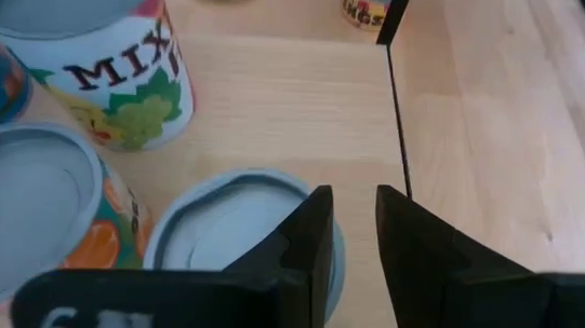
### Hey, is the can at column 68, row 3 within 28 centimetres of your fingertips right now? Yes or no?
Yes.

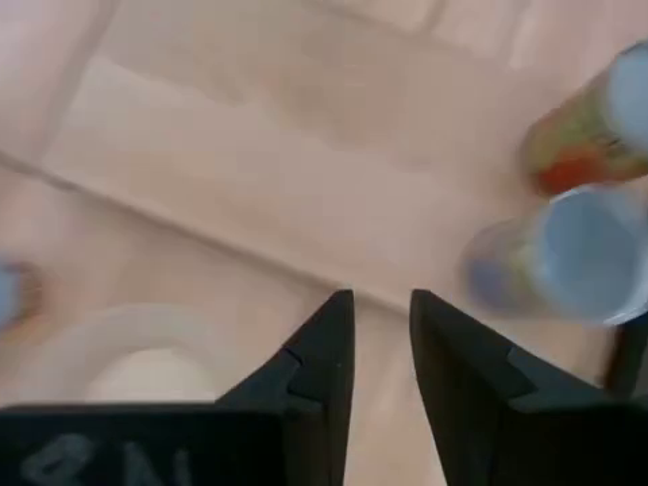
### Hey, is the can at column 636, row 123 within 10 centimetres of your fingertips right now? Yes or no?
No.

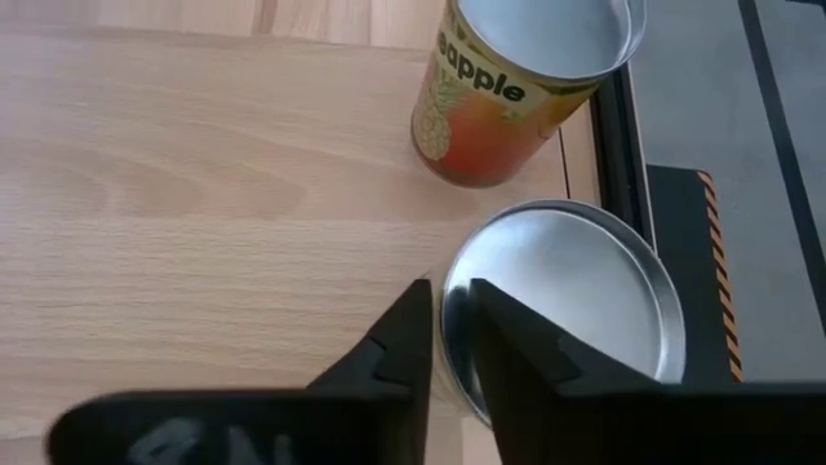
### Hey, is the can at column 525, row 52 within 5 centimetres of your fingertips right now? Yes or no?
No.

